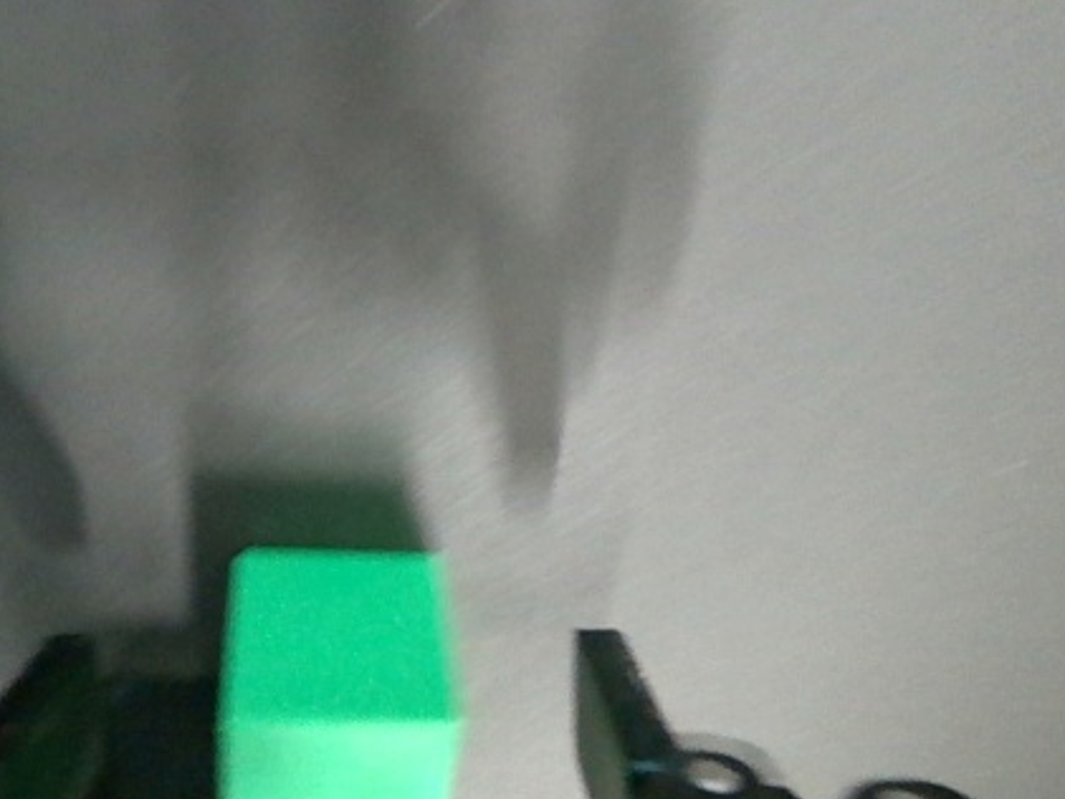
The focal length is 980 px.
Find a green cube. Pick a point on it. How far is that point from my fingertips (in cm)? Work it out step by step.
Where the fingertips would meet: at (338, 710), depth ≈ 16.4 cm
Green cube: at (337, 706), depth ≈ 13.6 cm
Ahead = object depth - fingertip depth = 13.6 - 16.4 = -2.8 cm
Right of the fingertips ≈ 0.2 cm
Down from the fingertips ≈ -1.1 cm
Total distance = sqrt(ahead^2 + right^2 + down^2) = sqrt((-2.8)^2 + 0.2^2 + (-1.1)^2) = 3.0 cm
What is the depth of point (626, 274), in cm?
14.6
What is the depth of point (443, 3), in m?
0.124
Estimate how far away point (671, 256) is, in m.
0.145
